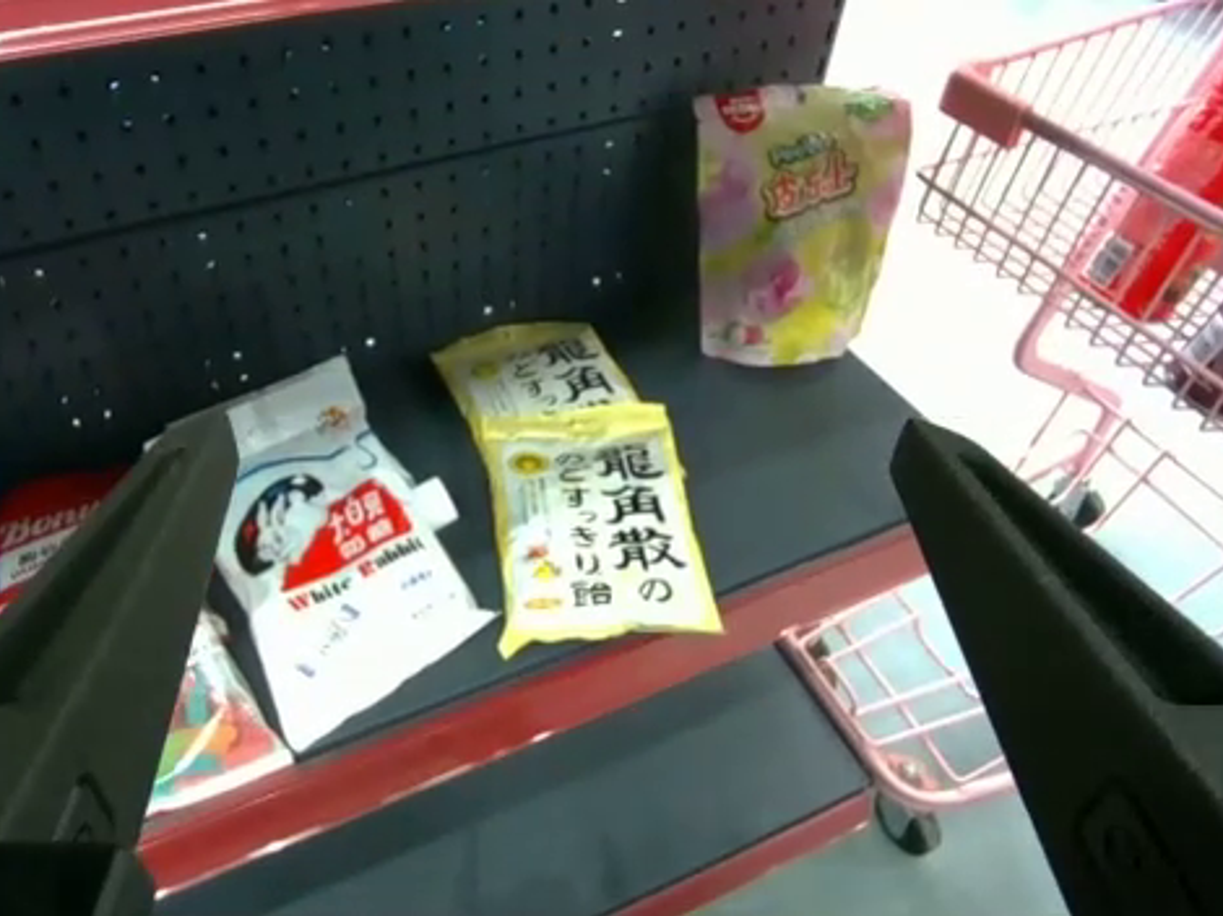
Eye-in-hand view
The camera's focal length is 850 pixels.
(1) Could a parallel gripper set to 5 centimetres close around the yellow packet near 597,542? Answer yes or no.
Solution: no
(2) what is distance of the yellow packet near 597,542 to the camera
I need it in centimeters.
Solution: 53.0 centimetres
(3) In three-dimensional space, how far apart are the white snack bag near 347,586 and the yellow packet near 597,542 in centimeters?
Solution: 15.4 centimetres
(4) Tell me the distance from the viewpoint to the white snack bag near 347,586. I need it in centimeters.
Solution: 49.5 centimetres
